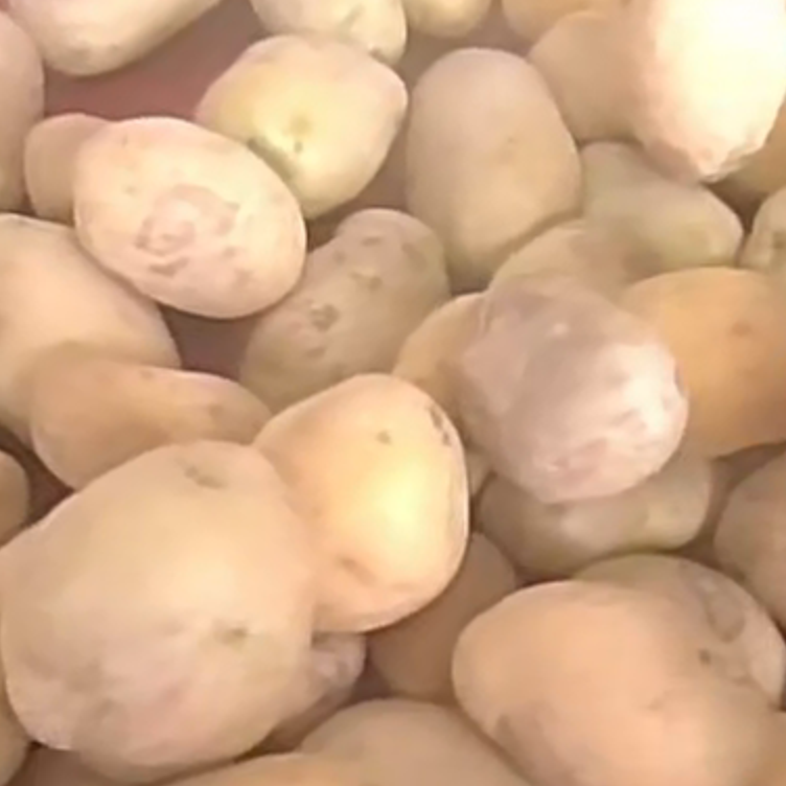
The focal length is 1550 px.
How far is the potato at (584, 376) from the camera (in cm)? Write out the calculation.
Endpoints: (452, 390), (682, 390)
True size ~ 6.1 cm
Apparent size = 682 - 452 = 230 px
Distance = focal length * true size / apparent size = 1550 * 6.1 / 230 = 41.1 cm
